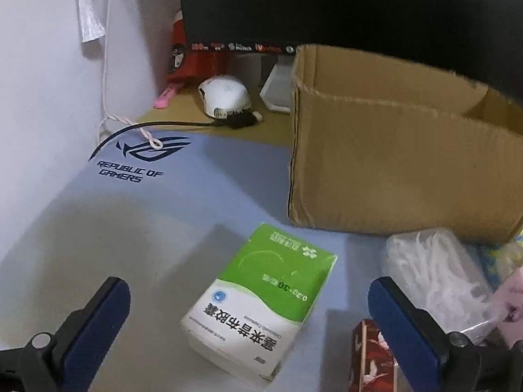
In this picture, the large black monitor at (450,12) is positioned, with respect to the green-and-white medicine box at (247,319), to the right.
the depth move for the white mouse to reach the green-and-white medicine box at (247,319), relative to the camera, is closer
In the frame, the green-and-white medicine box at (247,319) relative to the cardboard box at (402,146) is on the left.
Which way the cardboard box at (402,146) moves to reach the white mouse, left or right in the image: left.
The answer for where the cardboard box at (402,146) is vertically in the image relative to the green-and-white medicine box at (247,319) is up.
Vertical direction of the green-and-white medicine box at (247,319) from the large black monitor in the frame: down
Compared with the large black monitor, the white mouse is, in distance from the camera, farther.
